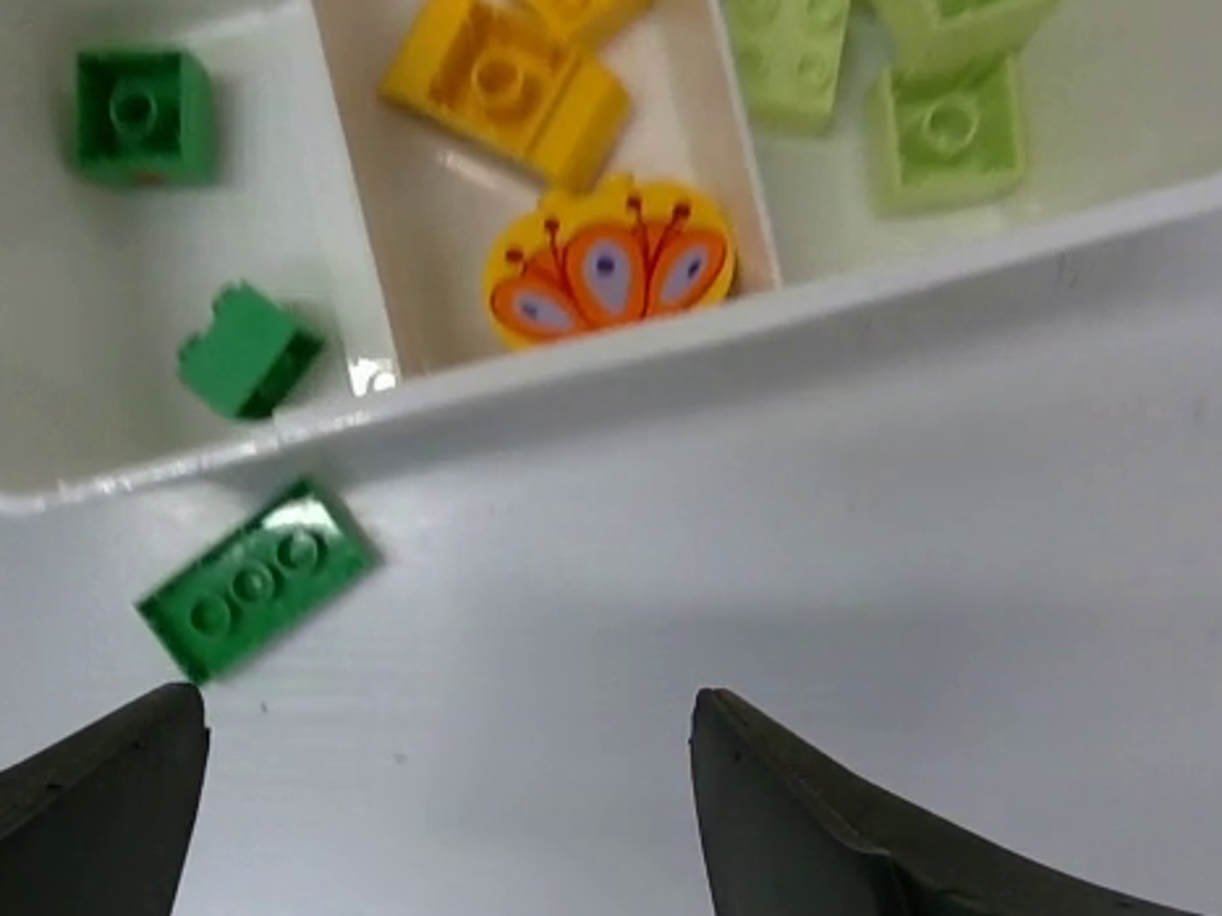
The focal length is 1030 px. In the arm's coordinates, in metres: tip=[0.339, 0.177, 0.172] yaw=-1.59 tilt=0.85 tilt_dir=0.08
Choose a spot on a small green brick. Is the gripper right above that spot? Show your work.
Small green brick: at (294, 558)
Going straight down, the gripper lands at: (528, 632)
Gap right in the image ~ -0.067 m
Gap up in the image ~ 0.022 m
Image right, in the arm's axes = (cos(yaw), sin(yaw)) = (cos(-1.59), sin(-1.59)) = (-0.019, -1.000)
Image up, in the arm's axes = (-sin(yaw), cos(yaw)) = (1.000, -0.019)
Move = gap right * image right + gap up * image up = -0.067 * (-0.019, -1.000) + 0.022 * (1.000, -0.019) = (0.023, 0.067) m
Goal = tip + move = (0.339, 0.177) + (0.023, 0.067) = (0.362, 0.244) m
Length of the move = sqrt(0.023**2 + 0.067**2) = 0.071 m
Lined up (within 0.02 m)? 0.071 >= 0.02, so no
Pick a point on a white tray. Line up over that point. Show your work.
White tray: at (56, 286)
Going straight down, the gripper lands at: (528, 632)
Gap right in the image ~ -0.116 m
Gap up in the image ~ 0.090 m
Image right, in the arm's axes = (cos(yaw), sin(yaw)) = (cos(-1.59), sin(-1.59)) = (-0.019, -1.000)
Image up, in the arm's axes = (-sin(yaw), cos(yaw)) = (1.000, -0.019)
Move = gap right * image right + gap up * image up = -0.116 * (-0.019, -1.000) + 0.090 * (1.000, -0.019) = (0.092, 0.114) m
Goal = tip + move = (0.339, 0.177) + (0.092, 0.114) = (0.431, 0.291) m
Length of the move = sqrt(0.092**2 + 0.114**2) = 0.146 m
Lined up already (within 0.02 m)? 0.146 >= 0.02, so no
